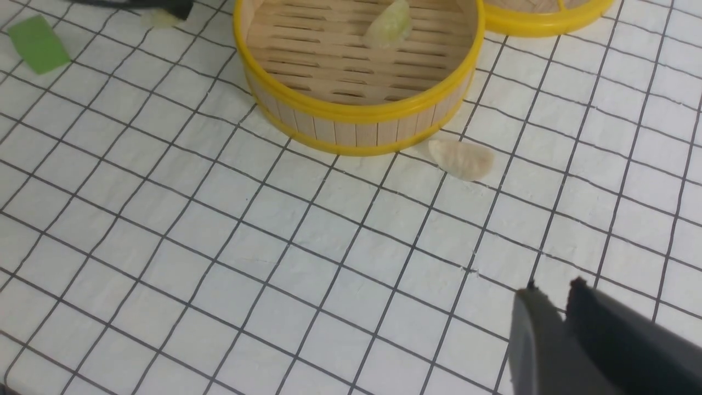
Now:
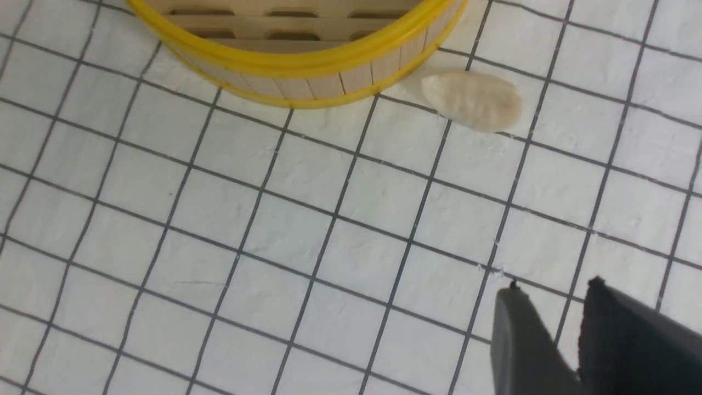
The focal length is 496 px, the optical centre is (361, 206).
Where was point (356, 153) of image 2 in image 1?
[380, 186]
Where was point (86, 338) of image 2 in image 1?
[165, 292]
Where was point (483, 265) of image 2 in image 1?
[464, 268]
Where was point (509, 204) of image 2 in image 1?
[484, 229]
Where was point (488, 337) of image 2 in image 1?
[465, 317]
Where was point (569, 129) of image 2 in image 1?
[526, 186]
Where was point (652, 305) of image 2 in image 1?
hidden
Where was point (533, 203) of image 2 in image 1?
[501, 230]
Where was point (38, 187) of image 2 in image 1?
[150, 186]
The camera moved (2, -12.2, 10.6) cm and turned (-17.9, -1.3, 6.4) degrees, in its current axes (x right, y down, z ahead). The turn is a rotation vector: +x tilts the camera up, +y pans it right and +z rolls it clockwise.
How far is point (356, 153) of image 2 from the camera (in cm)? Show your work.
In image 1: (380, 186)
Lens distortion: small
Without the rotation = (380, 186) rotated by (17.9, 1.3, -6.4) degrees = (381, 21)
Parallax in y = 21 - 153 = -132 px
Pixels from centre = 21 - 206 = -185 px
Depth = (focal length × move down - pixels from centre × move ahead) / parallax = (496 × (-12.2) - (-185) × 10.6) / (-132) = (-6051.2 - (-1961)) / (-132) = -4090.2 / (-132) = 31.0 cm
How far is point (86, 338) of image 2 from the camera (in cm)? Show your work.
In image 1: (165, 292)
Lens distortion: small
Without the rotation = (165, 292) rotated by (17.9, 1.3, -6.4) degrees = (182, 156)
Parallax in y = 156 - 338 = -182 px
Pixels from centre = 156 - 206 = -50 px
Depth = (focal length × move down - pixels from centre × move ahead) / parallax = (496 × (-12.2) - (-50) × 10.6) / (-182) = (-6051.2 - (-530)) / (-182) = -5521.2 / (-182) = 30.3 cm
